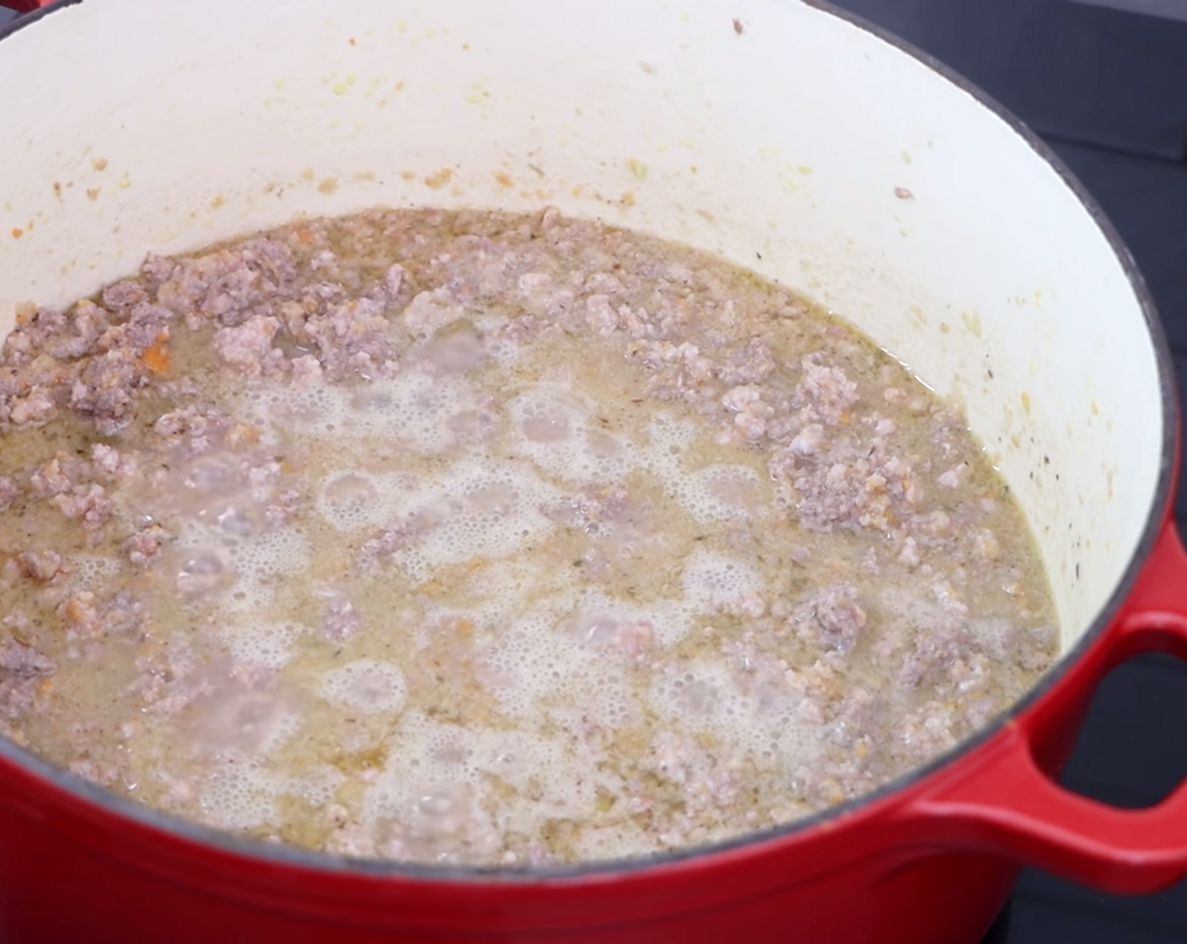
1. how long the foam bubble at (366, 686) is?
Approx. 1.8 cm.
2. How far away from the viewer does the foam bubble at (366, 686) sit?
Approx. 53.4 cm.
